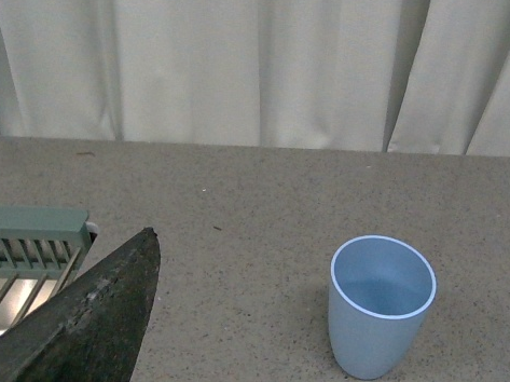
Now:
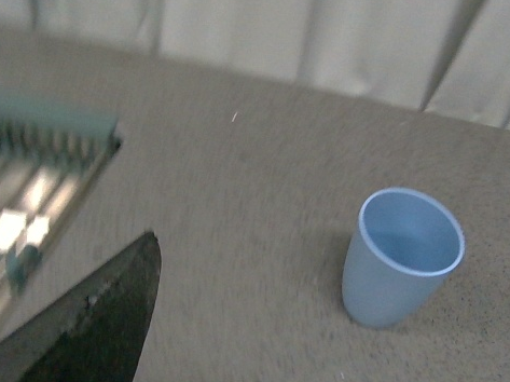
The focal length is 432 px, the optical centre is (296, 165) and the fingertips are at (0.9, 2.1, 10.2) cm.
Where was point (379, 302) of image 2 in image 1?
[369, 353]
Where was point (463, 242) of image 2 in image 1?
[436, 276]
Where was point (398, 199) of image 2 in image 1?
[366, 245]
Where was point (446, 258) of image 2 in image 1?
[422, 296]
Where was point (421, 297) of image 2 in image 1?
[407, 339]
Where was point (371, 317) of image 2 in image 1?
[365, 369]
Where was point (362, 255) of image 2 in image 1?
[342, 308]
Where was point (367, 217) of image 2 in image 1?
[338, 270]
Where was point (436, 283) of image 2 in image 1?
[418, 322]
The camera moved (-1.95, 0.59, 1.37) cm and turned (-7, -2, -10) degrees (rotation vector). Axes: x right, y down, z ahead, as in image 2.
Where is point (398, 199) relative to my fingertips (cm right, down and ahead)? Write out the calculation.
Same point in image 1: (366, 245)
Lens distortion: small
Corrected for the turn = (366, 245) rotated by (7, 2, 10) degrees = (370, 204)
Shift in x = 370 - 398 = -28 px
Pixels from centre = 370 - 296 = 74 px
Depth = (focal length · move right - pixels from centre · move ahead) / shift = (432 · (-1.95) - 74 · 1.37) / (-28) = (-842.4 - 101.38) / (-28) = -943.78 / (-28) = 33.7 cm
Right of the camera = (x - centre x) · depth / focal length = (398 - 296) · 33.7 / 432 = 8.0 cm
Down from the camera = (y - centre y) · depth / focal length = (199 - 165) · 33.7 / 432 = 2.7 cm
From the fingertips = (right, down, depth) - fingertips = (8.0, 2.7, 33.7) - (0.9, 2.1, 10.2) = (7.1, 0.6, 23.5) cm
Would the fingertips close on that exact spot? no
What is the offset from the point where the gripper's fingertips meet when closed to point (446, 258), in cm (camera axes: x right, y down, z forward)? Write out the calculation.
Same point in image 1: (422, 296)
Lens distortion: small
Corrected for the turn = (422, 296) rotated by (7, 2, 10) degrees = (414, 262)
Shift in x = 414 - 446 = -32 px
Pixels from centre = 414 - 296 = 118 px
Depth = (focal length · move right - pixels from centre · move ahead) / shift = (432 · (-1.95) - 118 · 1.37) / (-32) = (-842.4 - 161.66) / (-32) = -1004.06 / (-32) = 31.4 cm
Right of the camera ≈ 11.1 cm
Down from the camera ≈ 6.8 cm
From the fingertips = (right, down, depth) - fingertips = (11.1, 6.8, 31.4) - (0.9, 2.1, 10.2) = (10.2, 4.7, 21.2) cm
Would the fingertips close on that exact spot? no
